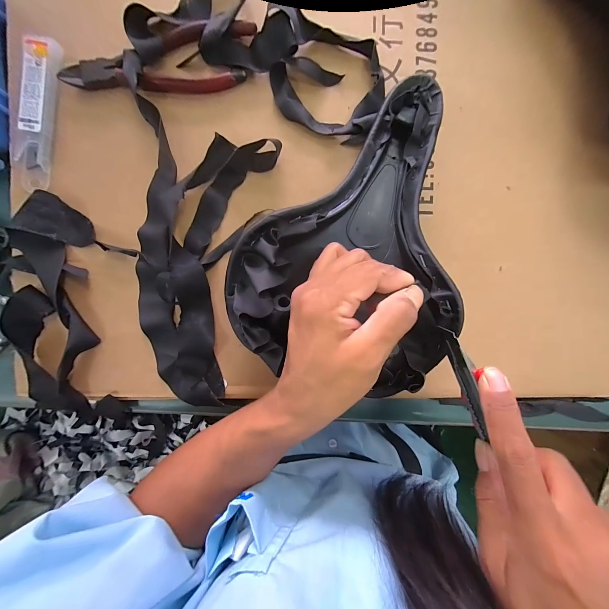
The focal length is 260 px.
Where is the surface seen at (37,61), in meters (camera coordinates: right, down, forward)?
(-0.223, -0.203, 0.216)

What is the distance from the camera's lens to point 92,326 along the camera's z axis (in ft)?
0.762

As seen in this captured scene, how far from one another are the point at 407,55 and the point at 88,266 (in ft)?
1.136

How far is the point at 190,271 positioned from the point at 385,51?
26.7 centimetres

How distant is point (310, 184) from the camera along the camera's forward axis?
0.244 m

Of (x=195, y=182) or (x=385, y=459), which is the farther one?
(x=385, y=459)

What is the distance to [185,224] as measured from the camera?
23.4cm

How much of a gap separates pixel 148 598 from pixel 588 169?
0.452 meters

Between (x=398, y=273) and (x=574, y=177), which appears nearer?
(x=398, y=273)

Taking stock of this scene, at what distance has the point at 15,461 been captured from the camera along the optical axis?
2.696 ft

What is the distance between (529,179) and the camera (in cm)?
25.7

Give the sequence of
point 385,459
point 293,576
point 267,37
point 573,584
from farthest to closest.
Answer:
point 385,459 > point 267,37 > point 293,576 > point 573,584

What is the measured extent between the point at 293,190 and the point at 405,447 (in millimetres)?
364

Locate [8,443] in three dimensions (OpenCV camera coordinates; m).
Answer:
(-1.004, 0.470, 0.879)

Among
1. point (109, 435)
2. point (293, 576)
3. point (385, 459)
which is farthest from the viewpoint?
point (109, 435)

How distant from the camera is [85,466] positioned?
863mm

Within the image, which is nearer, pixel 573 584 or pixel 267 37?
pixel 573 584

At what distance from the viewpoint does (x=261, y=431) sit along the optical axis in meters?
0.165

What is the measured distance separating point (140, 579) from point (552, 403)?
35.1 cm

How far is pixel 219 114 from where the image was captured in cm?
23.8

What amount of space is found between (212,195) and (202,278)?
0.076 metres

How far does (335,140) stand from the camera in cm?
23.7

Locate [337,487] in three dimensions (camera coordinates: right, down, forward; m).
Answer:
(0.028, 0.155, 0.220)
